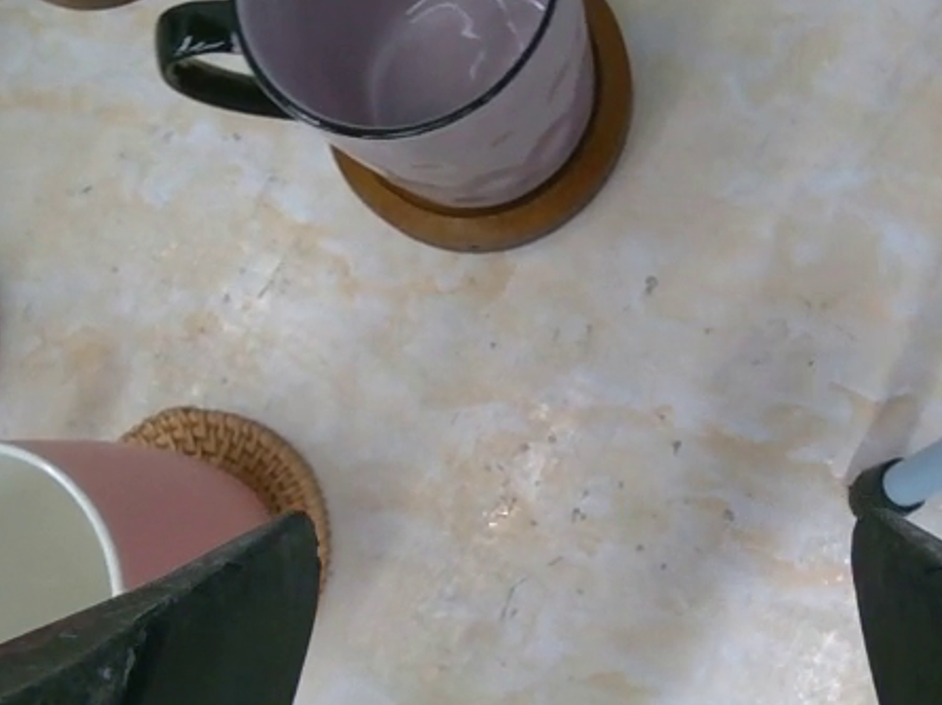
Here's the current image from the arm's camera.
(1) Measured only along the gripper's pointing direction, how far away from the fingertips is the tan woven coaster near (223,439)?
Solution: That'd be 4.9 in.
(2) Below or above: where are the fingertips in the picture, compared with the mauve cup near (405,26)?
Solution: The fingertips appear below the mauve cup near (405,26) in the picture.
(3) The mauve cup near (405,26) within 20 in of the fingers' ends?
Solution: yep
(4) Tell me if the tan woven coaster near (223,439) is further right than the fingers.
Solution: nope
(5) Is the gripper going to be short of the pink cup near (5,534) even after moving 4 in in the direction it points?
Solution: nope
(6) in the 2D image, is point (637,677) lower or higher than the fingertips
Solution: Point (637,677) is lower in the 2D image.
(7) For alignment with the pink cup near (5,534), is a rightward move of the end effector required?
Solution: nope
